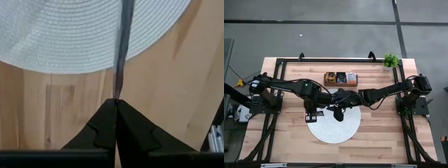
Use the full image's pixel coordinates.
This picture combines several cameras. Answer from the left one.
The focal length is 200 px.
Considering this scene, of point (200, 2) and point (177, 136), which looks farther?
point (177, 136)

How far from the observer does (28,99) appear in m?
0.302

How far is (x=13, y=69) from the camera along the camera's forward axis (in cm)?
27.5

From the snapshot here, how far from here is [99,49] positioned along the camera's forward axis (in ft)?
0.943

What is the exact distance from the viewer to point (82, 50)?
283 millimetres

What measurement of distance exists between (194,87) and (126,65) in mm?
134

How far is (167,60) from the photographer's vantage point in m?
0.320

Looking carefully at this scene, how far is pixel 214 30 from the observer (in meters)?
0.314

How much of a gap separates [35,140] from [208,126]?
32.7 cm

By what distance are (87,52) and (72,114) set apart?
0.108 metres

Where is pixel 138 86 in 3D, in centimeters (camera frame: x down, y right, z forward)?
(0.4, 4.3, 33.3)

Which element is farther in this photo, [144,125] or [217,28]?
[217,28]

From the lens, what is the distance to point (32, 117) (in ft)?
1.044

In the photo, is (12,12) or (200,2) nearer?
(12,12)

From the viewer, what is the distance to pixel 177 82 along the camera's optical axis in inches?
13.58

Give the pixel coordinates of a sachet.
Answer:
[121, 29]

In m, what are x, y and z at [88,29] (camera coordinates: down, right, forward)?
(-0.074, -0.033, 0.271)

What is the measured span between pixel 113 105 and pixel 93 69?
0.678 ft
